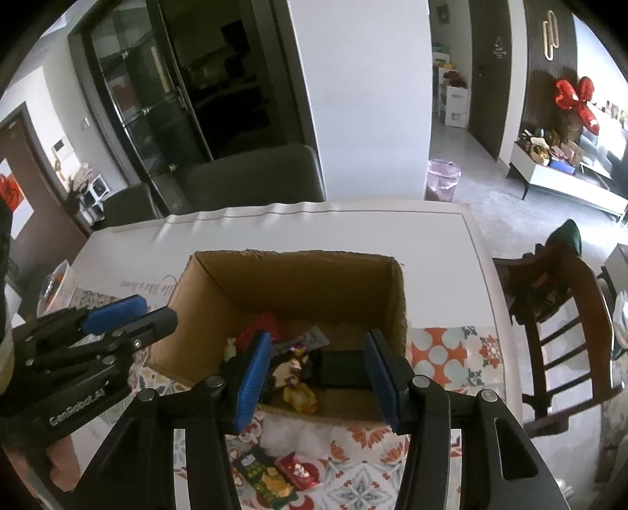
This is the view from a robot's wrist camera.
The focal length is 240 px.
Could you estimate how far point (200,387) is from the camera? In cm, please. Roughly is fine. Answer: 7 centimetres
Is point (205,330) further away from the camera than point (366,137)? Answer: no
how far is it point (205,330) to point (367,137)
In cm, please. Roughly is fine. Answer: 116 centimetres
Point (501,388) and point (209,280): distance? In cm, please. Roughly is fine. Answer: 43 centimetres
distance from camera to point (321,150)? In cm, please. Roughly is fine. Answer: 117 centimetres
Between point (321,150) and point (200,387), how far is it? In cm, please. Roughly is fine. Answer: 129 centimetres
